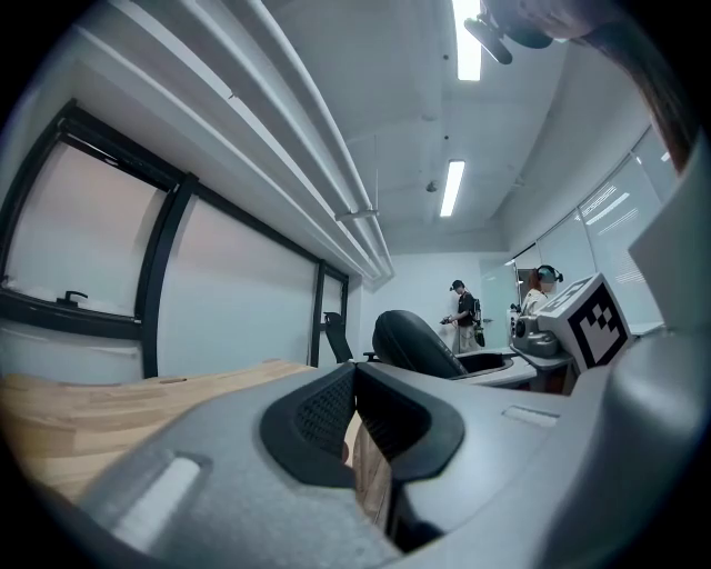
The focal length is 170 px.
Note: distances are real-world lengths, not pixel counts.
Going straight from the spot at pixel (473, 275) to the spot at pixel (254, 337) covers 405cm.
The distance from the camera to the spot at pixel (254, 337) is 127cm.
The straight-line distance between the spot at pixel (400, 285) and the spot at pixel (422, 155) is 255cm.
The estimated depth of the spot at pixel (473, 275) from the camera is 326cm.
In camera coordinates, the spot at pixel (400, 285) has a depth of 368cm.
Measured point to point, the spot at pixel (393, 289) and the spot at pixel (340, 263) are 172cm apart.
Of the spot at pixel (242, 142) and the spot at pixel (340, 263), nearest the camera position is the spot at pixel (242, 142).
